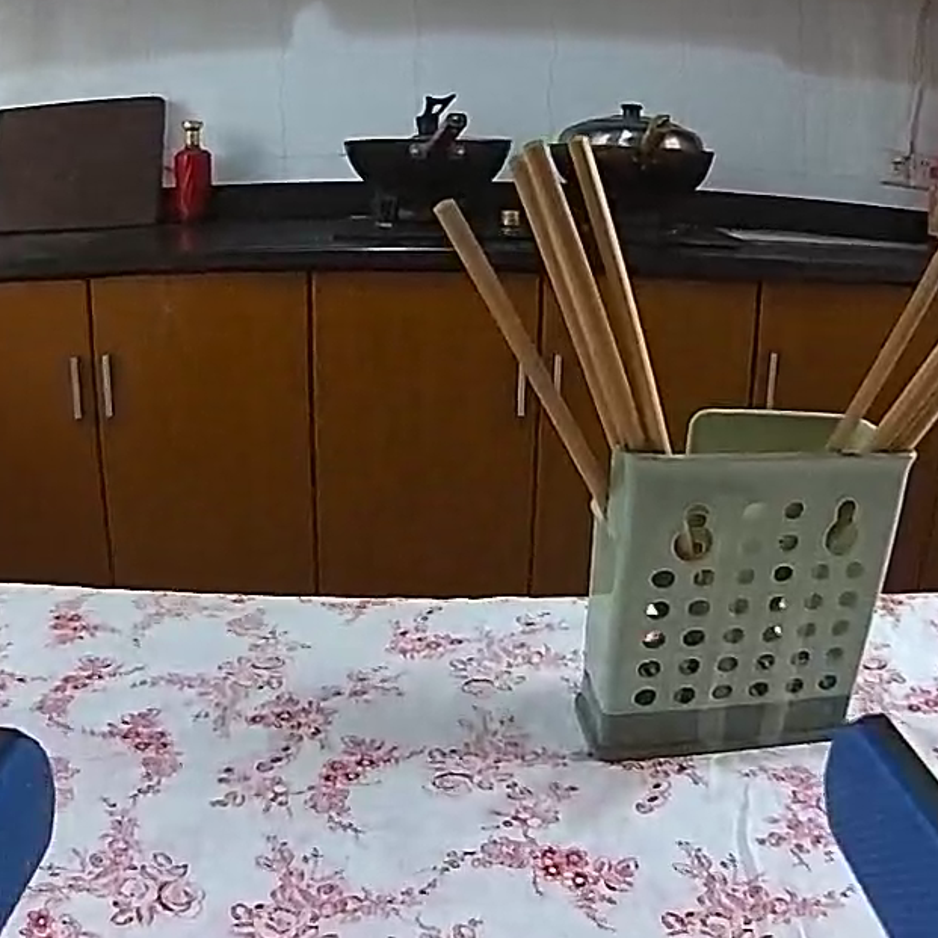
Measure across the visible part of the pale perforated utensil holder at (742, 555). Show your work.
Physical size: about 15.0 cm
Opposite edges: (728, 748), (760, 411)
Apparent size = sqrt((760 - 728)^2 + (748 - 411)^2) = 339 px
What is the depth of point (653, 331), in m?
1.482
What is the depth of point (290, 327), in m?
1.466
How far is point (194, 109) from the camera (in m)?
1.880
